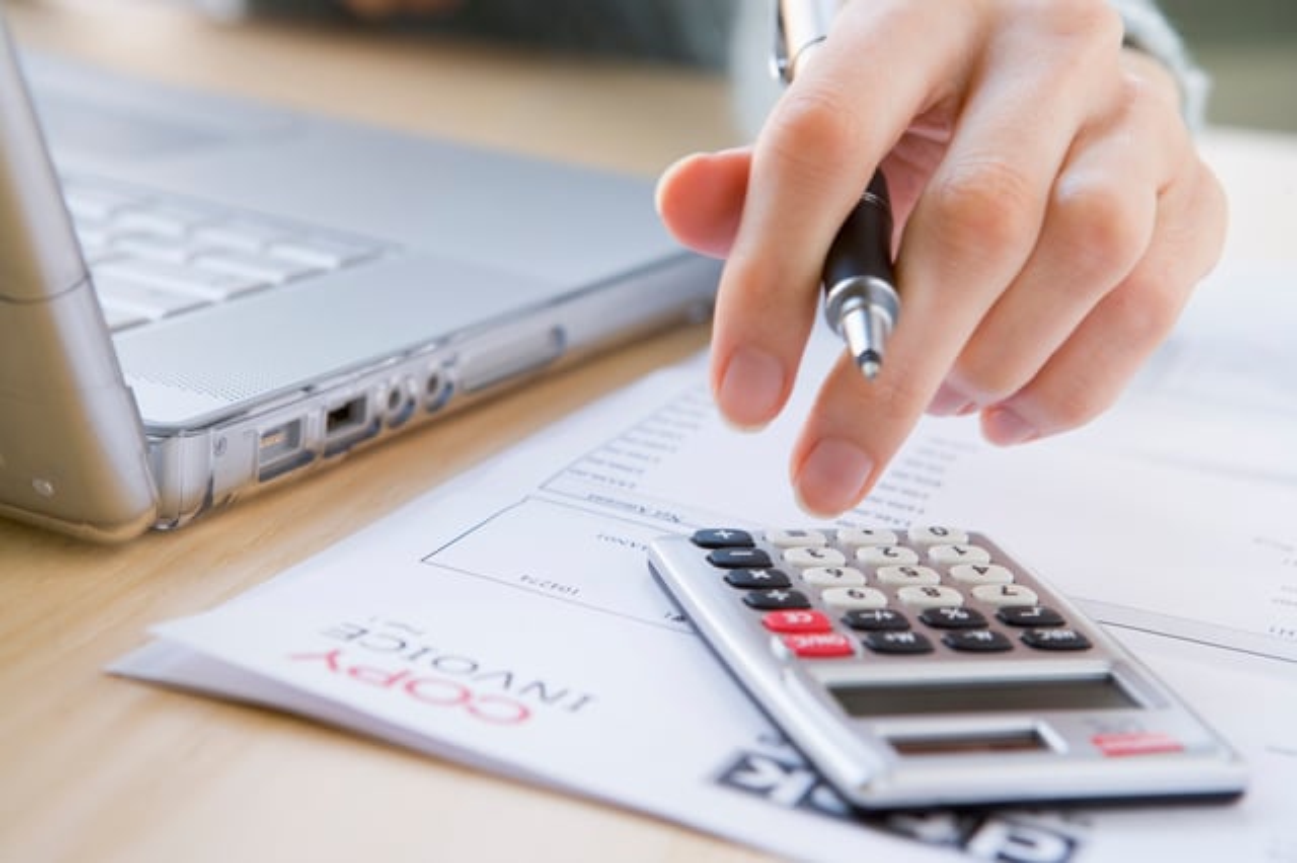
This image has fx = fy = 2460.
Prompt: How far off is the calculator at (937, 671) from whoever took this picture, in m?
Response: 0.412

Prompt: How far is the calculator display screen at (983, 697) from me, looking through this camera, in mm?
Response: 408

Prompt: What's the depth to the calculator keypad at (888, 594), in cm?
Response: 44.0

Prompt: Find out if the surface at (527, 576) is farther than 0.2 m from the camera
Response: Yes

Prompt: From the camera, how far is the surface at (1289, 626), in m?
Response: 0.464

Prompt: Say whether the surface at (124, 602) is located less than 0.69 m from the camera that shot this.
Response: Yes

